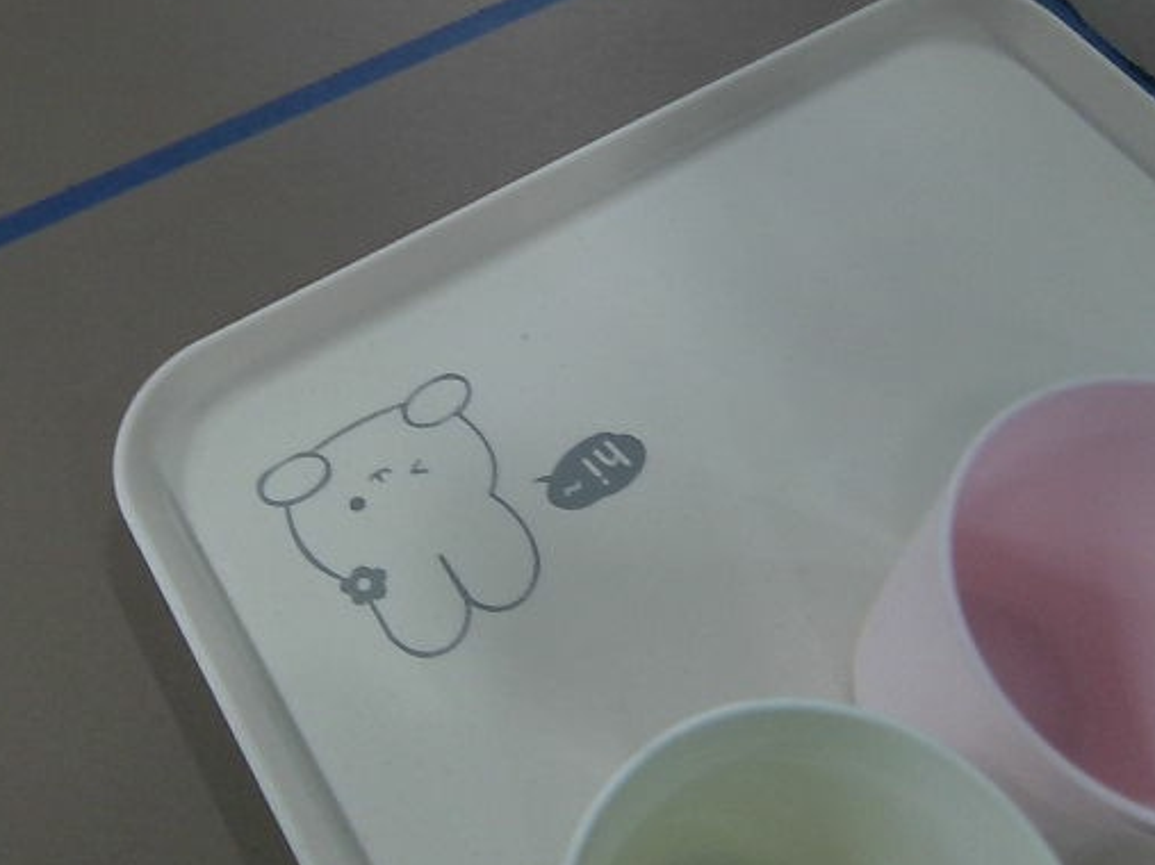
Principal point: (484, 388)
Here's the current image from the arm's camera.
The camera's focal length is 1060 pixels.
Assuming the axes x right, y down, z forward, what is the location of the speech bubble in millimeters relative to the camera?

(30, 19, 267)

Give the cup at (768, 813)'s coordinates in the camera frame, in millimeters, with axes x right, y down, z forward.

(54, 81, 203)

